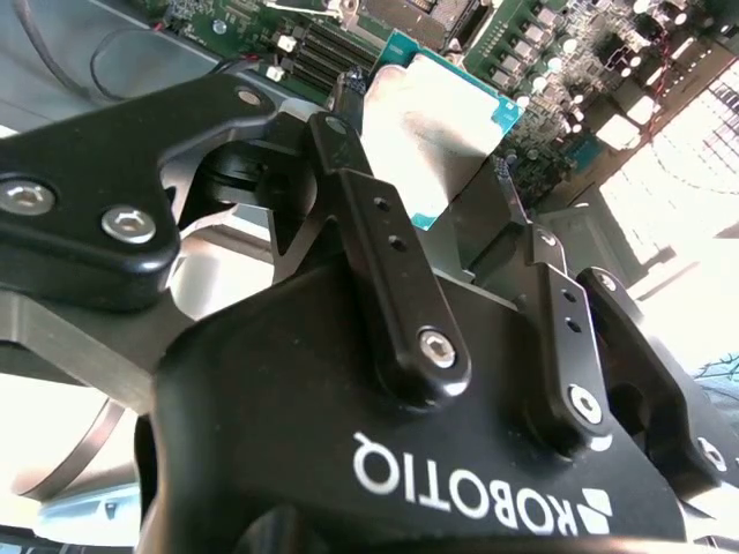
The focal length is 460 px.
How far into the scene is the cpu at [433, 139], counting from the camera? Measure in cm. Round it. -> 13 cm
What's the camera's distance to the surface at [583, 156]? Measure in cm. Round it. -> 33 cm
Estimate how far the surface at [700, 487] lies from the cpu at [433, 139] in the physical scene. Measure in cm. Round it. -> 10 cm
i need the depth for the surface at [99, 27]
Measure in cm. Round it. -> 25 cm
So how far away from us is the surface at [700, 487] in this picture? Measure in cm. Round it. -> 8 cm
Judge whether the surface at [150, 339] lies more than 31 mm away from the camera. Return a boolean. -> true
